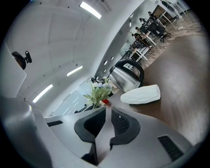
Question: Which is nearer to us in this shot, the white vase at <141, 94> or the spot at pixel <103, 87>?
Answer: white vase at <141, 94>

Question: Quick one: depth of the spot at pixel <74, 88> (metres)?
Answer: 3.013

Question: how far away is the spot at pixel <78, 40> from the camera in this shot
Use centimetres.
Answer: 201.9

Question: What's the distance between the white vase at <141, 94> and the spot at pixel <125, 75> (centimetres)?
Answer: 13.0

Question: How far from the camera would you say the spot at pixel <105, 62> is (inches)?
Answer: 193.0

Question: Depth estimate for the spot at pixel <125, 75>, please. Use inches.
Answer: 10.0

